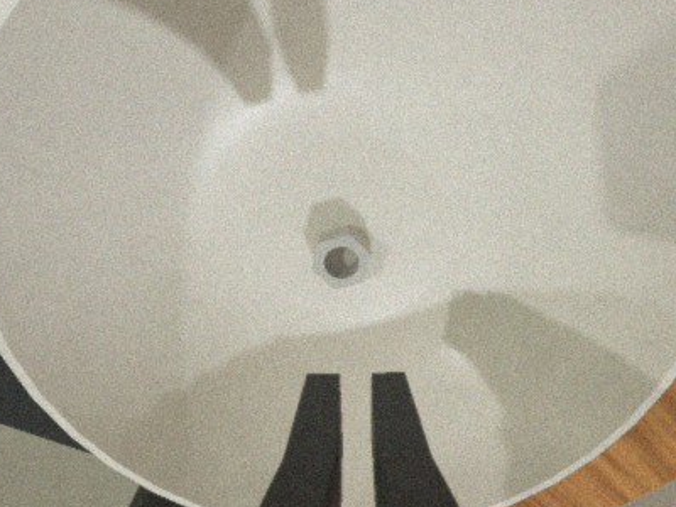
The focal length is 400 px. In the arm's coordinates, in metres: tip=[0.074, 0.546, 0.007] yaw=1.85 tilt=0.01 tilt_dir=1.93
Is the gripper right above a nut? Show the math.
Nut: at (335, 271)
Where the gripper would land: (353, 284)
Error right in the image ≈ -0.006 m
Error up in the image ≈ 0.004 m
Image right, in the arm's axes = (cos(yaw), sin(yaw)) = (cos(1.85), sin(1.85)) = (-0.276, 0.961)
Image up, in the arm's axes = (-sin(yaw), cos(yaw)) = (-0.961, -0.276)
Move = error right × image right + error up × image up = -0.006 × (-0.276, 0.961) + 0.004 × (-0.961, -0.276) = (-0.002, -0.007) m
Target = tip + move = (0.074, 0.546) + (-0.002, -0.007) = (0.072, 0.539) m
Length of the move = √((-0.002)² + (-0.007)²) = 0.007 m
Lined up (within 0.02 m)? 0.007 < 0.02, so yes
